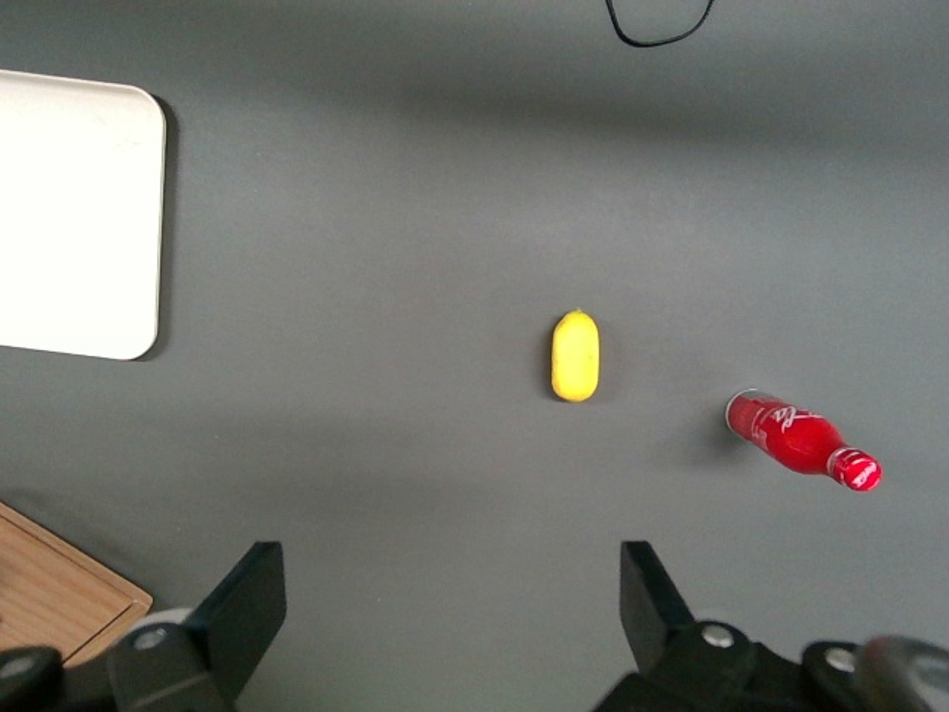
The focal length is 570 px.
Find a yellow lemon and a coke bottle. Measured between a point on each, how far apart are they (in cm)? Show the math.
Yellow lemon: pixel (576, 356), depth ≈ 53.1 cm
Coke bottle: pixel (801, 441), depth ≈ 45.8 cm
Offset in the image plane ≈ 18.4 cm
Depth offset = 53.1 - 45.8 = 7.3 cm
Straight-line distance = √(offset in the image plane² + depth offset²) = √(18.4² + 7.3²) = 19.8 cm
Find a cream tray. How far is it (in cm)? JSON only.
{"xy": [77, 215], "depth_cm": 56.3}
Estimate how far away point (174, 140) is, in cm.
55.4
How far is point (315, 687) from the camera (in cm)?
63.0
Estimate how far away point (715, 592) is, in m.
0.613
